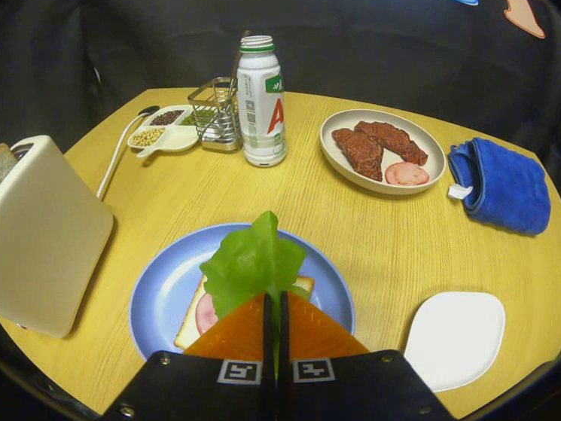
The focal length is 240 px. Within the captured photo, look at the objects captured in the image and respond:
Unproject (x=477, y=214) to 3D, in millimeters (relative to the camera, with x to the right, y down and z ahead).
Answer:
(275, 14, 253)

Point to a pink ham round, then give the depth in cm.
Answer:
(199,312), 19.3 cm

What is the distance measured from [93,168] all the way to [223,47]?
47.0 cm

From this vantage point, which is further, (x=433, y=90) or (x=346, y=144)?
(x=433, y=90)

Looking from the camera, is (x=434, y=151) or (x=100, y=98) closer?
(x=434, y=151)

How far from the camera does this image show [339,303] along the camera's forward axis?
0.654 ft

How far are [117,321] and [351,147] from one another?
409 mm

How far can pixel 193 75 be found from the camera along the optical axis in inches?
21.97

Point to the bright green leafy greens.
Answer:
(252, 263)

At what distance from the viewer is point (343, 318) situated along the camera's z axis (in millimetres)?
189

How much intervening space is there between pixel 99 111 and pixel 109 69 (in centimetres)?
20.0

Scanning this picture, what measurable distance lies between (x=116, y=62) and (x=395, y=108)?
2.889ft

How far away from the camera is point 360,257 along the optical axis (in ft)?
0.83

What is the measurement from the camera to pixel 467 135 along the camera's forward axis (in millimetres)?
404

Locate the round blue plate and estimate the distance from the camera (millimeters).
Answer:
(162, 285), 213 millimeters

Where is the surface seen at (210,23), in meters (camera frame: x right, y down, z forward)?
(-0.179, -0.545, 0.417)

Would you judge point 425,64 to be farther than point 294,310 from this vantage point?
Yes

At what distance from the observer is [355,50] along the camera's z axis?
16.83 inches

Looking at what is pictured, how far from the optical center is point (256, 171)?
34.5 cm

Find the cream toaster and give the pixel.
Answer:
(34, 240)

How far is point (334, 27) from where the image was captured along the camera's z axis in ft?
1.28
